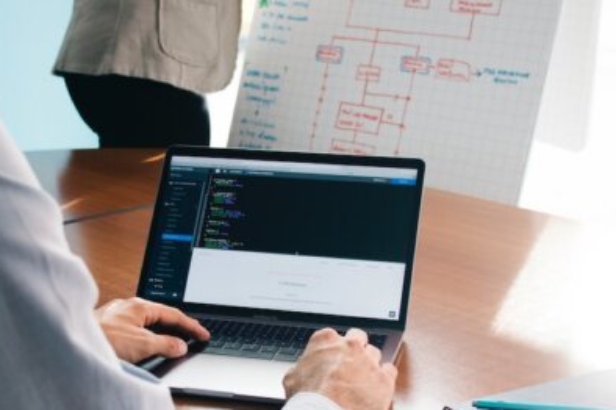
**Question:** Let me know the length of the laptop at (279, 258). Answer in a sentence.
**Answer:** Measured end to end, the laptop at (279, 258) is approximately 0.34 m.

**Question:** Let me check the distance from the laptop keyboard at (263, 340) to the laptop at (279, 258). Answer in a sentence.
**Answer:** The direct distance between the laptop keyboard at (263, 340) and the laptop at (279, 258) works out to 0.11 m.

